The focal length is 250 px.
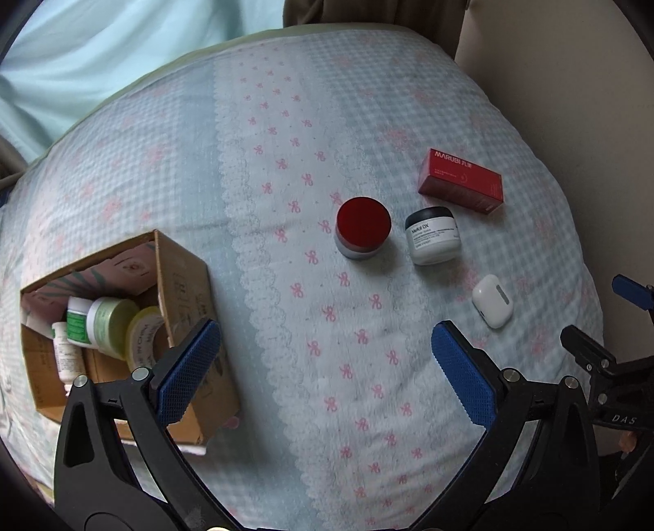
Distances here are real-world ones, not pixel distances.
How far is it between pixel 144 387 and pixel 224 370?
6.66 inches

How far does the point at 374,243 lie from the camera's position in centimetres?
22.6

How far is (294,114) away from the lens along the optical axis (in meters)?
0.315

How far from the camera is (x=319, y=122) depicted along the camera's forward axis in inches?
12.19

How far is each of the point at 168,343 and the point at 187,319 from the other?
93 millimetres

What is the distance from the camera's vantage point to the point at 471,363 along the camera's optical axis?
0.074 metres

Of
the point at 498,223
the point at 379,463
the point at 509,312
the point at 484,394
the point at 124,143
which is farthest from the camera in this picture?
the point at 124,143

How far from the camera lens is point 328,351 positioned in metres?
0.232

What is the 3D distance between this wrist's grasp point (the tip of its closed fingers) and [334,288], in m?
0.120

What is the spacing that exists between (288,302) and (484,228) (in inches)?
9.69

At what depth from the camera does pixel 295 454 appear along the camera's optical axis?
7.63 inches

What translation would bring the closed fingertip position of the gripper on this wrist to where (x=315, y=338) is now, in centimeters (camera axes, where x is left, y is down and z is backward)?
(1.1, 5.0, -10.6)

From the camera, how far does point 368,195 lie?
27.8cm

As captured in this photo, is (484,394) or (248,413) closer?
(484,394)

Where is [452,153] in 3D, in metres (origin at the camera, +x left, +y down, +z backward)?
(-0.172, -0.134, -0.296)

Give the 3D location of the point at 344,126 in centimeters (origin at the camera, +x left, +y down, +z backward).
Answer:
(-2.3, -16.7, -30.8)

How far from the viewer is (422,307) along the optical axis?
0.243 metres

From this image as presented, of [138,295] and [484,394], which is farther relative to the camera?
[138,295]

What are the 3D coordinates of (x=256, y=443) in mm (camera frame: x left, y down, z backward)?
(73, 201, -197)

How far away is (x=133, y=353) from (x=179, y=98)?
1.369ft

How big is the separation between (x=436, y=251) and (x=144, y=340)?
0.312 metres

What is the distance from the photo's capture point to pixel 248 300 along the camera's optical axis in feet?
0.810

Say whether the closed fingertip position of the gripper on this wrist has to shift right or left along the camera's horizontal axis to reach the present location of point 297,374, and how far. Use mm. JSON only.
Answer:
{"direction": "left", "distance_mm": 28}

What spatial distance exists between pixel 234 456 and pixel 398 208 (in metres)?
0.334

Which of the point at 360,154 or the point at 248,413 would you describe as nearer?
the point at 248,413

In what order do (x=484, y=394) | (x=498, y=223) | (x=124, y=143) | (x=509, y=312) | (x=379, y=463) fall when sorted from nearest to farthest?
(x=484, y=394) < (x=379, y=463) < (x=509, y=312) < (x=498, y=223) < (x=124, y=143)

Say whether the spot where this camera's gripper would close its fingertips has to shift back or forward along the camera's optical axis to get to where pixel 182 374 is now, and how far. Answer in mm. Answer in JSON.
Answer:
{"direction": "back", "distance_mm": 54}
